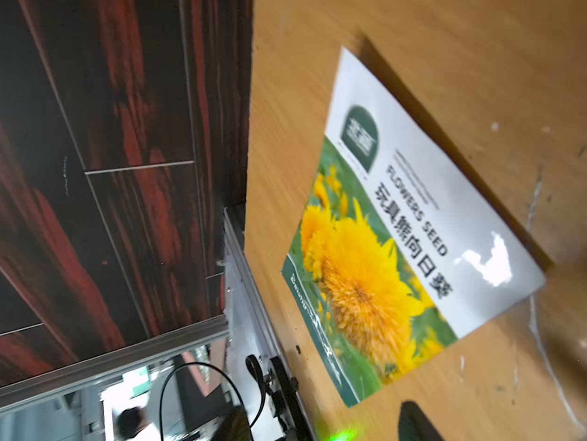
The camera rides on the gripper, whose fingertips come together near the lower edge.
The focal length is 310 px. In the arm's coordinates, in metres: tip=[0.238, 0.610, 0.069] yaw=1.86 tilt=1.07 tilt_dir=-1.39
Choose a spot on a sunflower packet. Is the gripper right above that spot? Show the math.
Sunflower packet: pixel (395, 237)
Going straight down, the gripper lands at: (450, 354)
Offset right in the image ≈ -0.033 m
Offset up in the image ≈ 0.035 m
Image right, in the arm's axes = (cos(yaw), sin(yaw)) = (cos(1.86), sin(1.86)) = (-0.285, 0.958)
Image up, in the arm's axes = (-sin(yaw), cos(yaw)) = (-0.958, -0.285)
Move = offset right × image right + offset up × image up = -0.033 × (-0.285, 0.958) + 0.035 × (-0.958, -0.285) = (-0.024, -0.042) m
Target = tip + move = (0.238, 0.610) + (-0.024, -0.042) = (0.214, 0.568) m
Length of the move = √((-0.024)² + (-0.042)²) = 0.048 m
Lined up (within 0.02 m)? 0.048 ≥ 0.02, so no
